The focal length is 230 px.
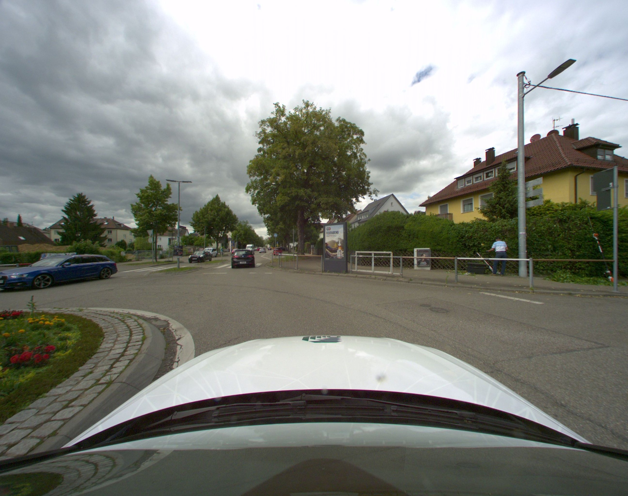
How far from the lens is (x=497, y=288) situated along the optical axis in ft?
24.6

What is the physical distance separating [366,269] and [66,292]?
1292 cm

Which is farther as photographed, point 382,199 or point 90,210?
point 90,210

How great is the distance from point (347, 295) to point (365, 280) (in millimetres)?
3015

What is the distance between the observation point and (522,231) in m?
9.96

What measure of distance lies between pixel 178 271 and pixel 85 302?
756 centimetres

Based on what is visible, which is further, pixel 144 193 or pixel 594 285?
pixel 144 193

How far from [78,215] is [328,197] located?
92.8 m

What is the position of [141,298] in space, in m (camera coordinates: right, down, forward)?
(-5.83, 1.67, 7.72)

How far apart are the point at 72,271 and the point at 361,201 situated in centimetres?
2327

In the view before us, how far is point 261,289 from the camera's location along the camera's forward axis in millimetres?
8550

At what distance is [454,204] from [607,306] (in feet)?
78.4

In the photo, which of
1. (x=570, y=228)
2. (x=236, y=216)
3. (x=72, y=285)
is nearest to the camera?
(x=570, y=228)

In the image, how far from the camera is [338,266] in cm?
1214

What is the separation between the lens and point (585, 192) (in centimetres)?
1720

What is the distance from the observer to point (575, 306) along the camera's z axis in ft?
17.7

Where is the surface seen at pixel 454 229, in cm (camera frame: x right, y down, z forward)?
(681, -82, 1171)

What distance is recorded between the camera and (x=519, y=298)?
630 centimetres

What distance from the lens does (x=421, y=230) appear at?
12399mm

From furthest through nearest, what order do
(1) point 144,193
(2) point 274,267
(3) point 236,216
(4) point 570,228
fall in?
(3) point 236,216 > (1) point 144,193 > (2) point 274,267 > (4) point 570,228

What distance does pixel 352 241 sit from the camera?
16.2 meters

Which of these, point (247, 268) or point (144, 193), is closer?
point (247, 268)

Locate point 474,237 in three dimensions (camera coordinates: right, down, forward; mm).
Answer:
(7446, -433, 11245)
